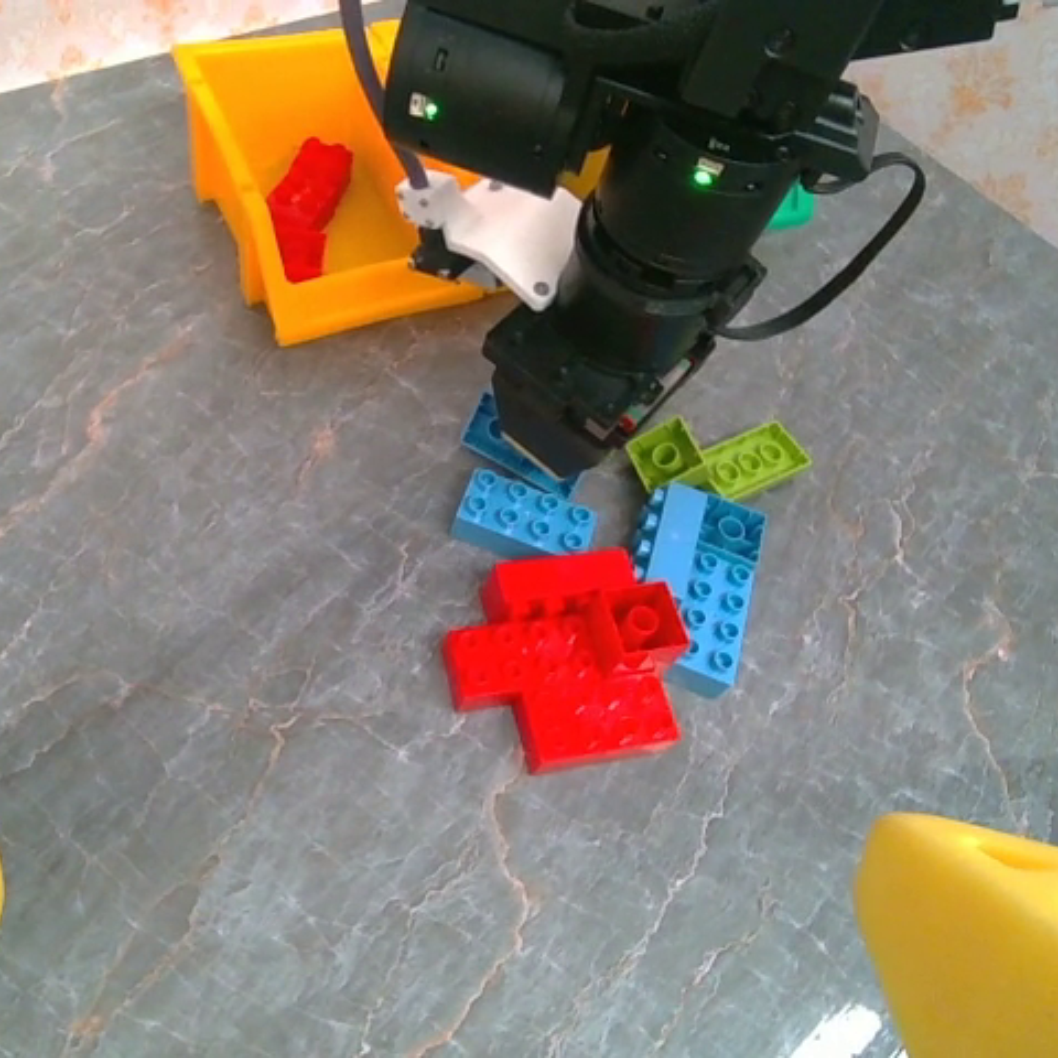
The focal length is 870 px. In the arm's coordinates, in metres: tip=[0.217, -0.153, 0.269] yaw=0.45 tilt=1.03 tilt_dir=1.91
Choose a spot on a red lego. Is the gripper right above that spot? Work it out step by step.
Red lego: pixel (580, 644)
Spot straight below the gripper: (309, 1013)
Error right in the picture ≈ 0.110 m
Error up in the picture ≈ 0.142 m
Picture right, in the arm's axes = (cos(yaw), sin(yaw)) = (cos(0.45), sin(0.45)) = (0.900, 0.435)
Picture up, in the arm's axes = (-sin(yaw), cos(yaw)) = (-0.435, 0.900)
Move = error right × picture right + error up × picture up = 0.110 × (0.900, 0.435) + 0.142 × (-0.435, 0.900) = (0.037, 0.176) m
Target = tip + move = (0.217, -0.153) + (0.037, 0.176) = (0.254, 0.023) m
Length of the move = √(0.037² + 0.176²) = 0.180 m
Lined up (within 0.02 m)? 0.180 ≥ 0.02, so no
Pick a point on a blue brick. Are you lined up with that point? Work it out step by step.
Blue brick: pixel (510, 519)
Spot straight below the gripper: (309, 1013)
Error right in the picture ≈ 0.081 m
Error up in the picture ≈ 0.205 m
Picture right, in the arm's axes = (cos(yaw), sin(yaw)) = (cos(0.45), sin(0.45)) = (0.900, 0.435)
Picture up, in the arm's axes = (-sin(yaw), cos(yaw)) = (-0.435, 0.900)
Move = error right × picture right + error up × picture up = 0.081 × (0.900, 0.435) + 0.205 × (-0.435, 0.900) = (-0.016, 0.220) m
Target = tip + move = (0.217, -0.153) + (-0.016, 0.220) = (0.201, 0.067) m
Length of the move = √((-0.016)² + 0.220²) = 0.221 m
Lined up (within 0.02 m)? 0.221 ≥ 0.02, so no
